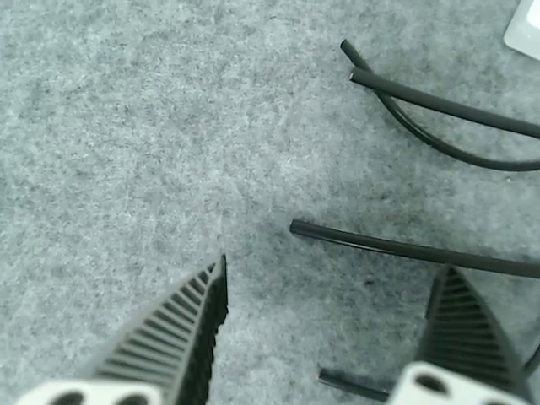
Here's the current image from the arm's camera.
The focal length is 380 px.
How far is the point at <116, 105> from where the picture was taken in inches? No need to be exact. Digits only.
7
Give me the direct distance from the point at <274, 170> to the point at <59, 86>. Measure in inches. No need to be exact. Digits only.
4
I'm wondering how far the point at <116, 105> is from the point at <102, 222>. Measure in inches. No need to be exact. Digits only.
2
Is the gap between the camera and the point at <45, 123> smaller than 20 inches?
Yes.
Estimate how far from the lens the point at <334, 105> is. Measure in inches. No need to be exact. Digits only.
7
